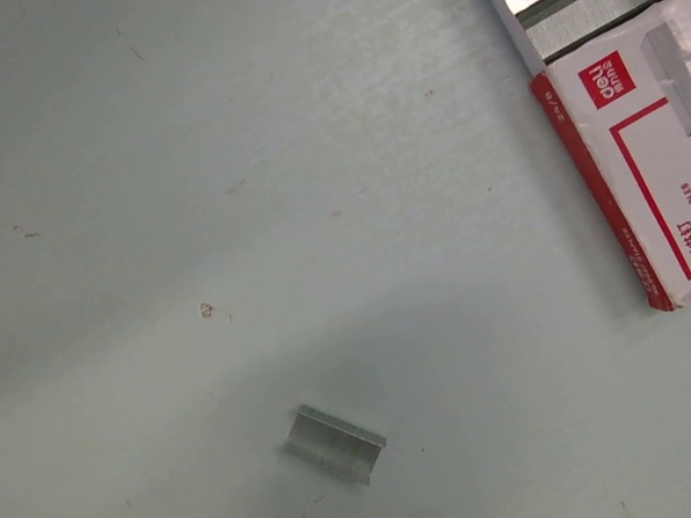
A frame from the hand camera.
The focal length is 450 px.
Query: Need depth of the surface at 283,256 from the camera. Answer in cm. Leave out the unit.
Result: 14.5
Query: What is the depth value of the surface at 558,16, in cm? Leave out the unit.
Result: 10.0
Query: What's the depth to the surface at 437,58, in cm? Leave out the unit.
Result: 10.9
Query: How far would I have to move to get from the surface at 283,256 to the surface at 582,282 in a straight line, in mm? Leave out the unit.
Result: 93
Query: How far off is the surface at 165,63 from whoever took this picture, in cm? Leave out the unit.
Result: 11.7
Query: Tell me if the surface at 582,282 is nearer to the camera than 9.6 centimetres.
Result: no
